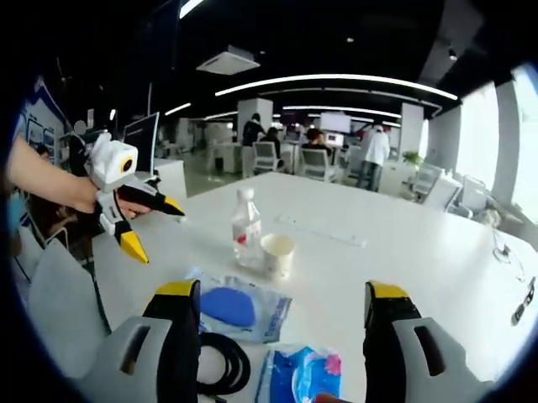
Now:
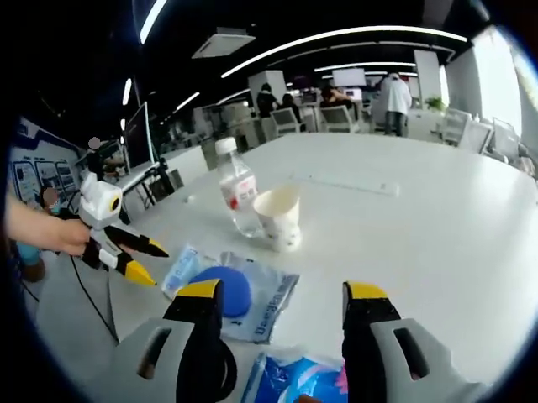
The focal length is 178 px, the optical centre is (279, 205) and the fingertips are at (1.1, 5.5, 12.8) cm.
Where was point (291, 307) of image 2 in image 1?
[289, 319]
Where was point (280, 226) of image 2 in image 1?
[280, 263]
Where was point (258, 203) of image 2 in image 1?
[264, 243]
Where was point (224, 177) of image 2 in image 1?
[235, 216]
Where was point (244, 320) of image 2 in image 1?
[253, 328]
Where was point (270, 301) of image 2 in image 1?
[272, 314]
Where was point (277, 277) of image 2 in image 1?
[276, 299]
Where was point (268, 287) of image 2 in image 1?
[269, 305]
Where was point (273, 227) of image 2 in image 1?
[275, 262]
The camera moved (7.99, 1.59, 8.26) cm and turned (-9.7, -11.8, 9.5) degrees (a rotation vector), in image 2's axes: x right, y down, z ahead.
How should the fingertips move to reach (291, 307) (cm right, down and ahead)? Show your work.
In image 1: (289, 319)
Lens distortion: noticeable, but triangulation still works here
Corrected for the turn = (289, 319) rotated by (9.7, 11.8, -9.5) degrees = (340, 278)
Parallax in x = 340 - 291 = 49 px
Pixels from centre = 340 - 279 = 61 px
Depth = (focal length × move right - pixels from centre × move ahead) / parallax = (178 × 7.99 - 61 × 8.26) / 49 = (1422.22 - 503.86) / 49 = 918.36 / 49 = 18.7 cm
Right of the camera ≈ 1.5 cm
Down from the camera ≈ 12.2 cm
Offset = (right, down, depth) - fingertips = (1.5, 12.2, 18.7) - (1.1, 5.5, 12.8) = (0.4, 6.7, 5.9) cm
Is that point where the fingertips would close? no
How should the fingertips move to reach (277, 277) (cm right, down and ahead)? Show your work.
In image 1: (276, 299)
Lens distortion: small
Corrected for the turn = (276, 299) rotated by (9.7, 11.8, -9.5) degrees = (324, 261)
Parallax in x = 324 - 277 = 47 px
Pixels from centre = 324 - 279 = 45 px
Depth = (focal length × move right - pixels from centre × move ahead) / parallax = (178 × 7.99 - 45 × 8.26) / 47 = (1422.22 - 371.7) / 47 = 1050.52 / 47 = 22.4 cm
Right of the camera ≈ -0.2 cm
Down from the camera ≈ 9.6 cm
Offset = (right, down, depth) - fingertips = (-0.2, 9.6, 22.4) - (1.1, 5.5, 12.8) = (-1.3, 4.1, 9.6) cm
Is that point where the fingertips would close? no
